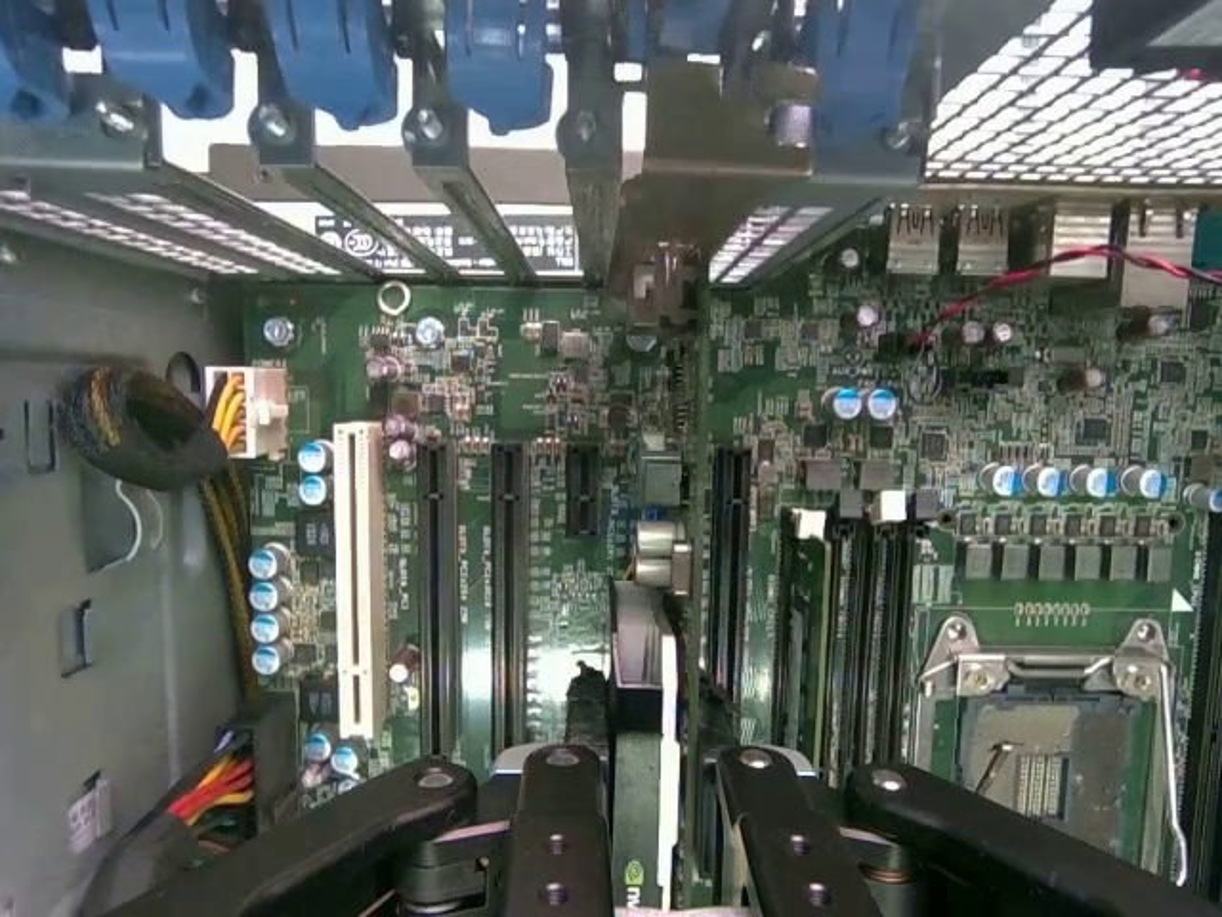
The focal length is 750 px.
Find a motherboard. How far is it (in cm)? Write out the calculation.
Pixel: (923, 554)
Endpoints: (271, 597), (1207, 540)
Apparent size = sqrt((1207 - 271)**2 + (597 - 540)**2) = 938 px
True size ~ 26.7 cm
Depth = focal length * true size / apparent size = 750 * 26.7 / 938 = 21.3 cm
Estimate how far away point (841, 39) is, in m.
0.083
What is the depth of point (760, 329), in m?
0.208
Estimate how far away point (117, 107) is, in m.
0.096
